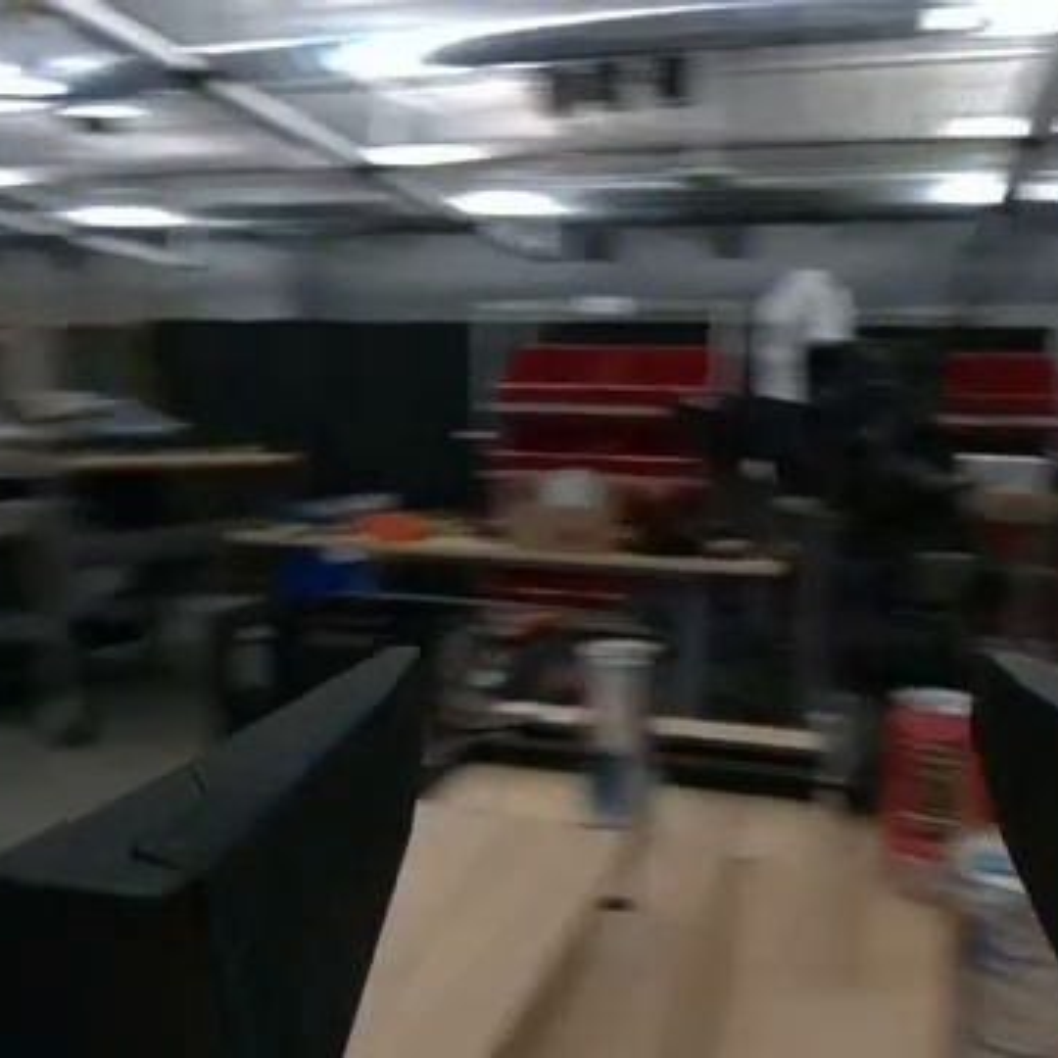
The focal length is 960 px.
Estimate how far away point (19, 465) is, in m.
3.301
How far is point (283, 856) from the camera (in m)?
0.066
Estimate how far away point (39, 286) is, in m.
4.793
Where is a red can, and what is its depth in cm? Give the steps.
Position in the image: (936, 809)
Edge pixels: (936, 689), (936, 894)
Span in the image = 894 - 689 = 205 px
Real span ~ 13.0 cm
Distance = focal length * real span / span in the image = 960 * 13.0 / 205 = 60.9 cm
